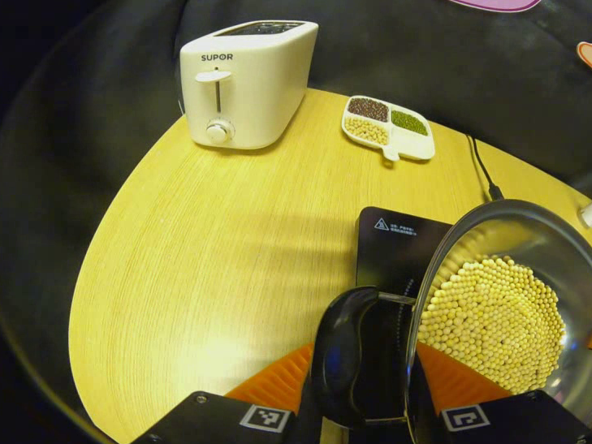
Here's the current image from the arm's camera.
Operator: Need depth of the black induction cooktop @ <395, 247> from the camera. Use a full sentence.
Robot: The z-distance from the camera to the black induction cooktop @ <395, 247> is 20.5 cm.
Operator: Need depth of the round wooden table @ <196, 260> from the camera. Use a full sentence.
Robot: The z-distance from the camera to the round wooden table @ <196, 260> is 23.2 cm.
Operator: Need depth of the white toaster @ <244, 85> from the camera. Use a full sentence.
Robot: The z-distance from the camera to the white toaster @ <244, 85> is 21.3 cm.
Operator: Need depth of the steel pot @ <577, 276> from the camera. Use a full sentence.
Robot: The z-distance from the camera to the steel pot @ <577, 276> is 12.8 cm.
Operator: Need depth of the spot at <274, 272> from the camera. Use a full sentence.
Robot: The z-distance from the camera to the spot at <274, 272> is 23.3 cm.
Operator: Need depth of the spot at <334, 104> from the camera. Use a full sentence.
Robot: The z-distance from the camera to the spot at <334, 104> is 39.6 cm.
